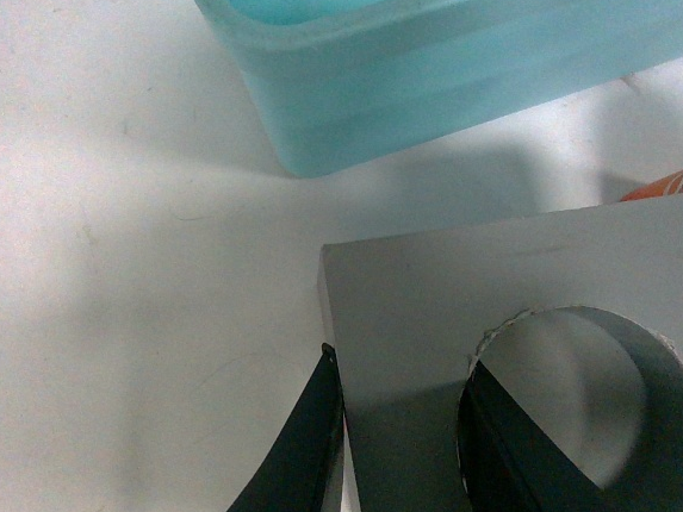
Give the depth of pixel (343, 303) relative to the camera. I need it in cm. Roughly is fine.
Pixel (343, 303) sits about 9 cm away.
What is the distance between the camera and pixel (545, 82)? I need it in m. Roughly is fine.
Around 0.16 m.
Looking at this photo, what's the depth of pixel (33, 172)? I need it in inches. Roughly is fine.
It's roughly 7 in from the lens.
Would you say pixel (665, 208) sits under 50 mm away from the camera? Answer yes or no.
No.
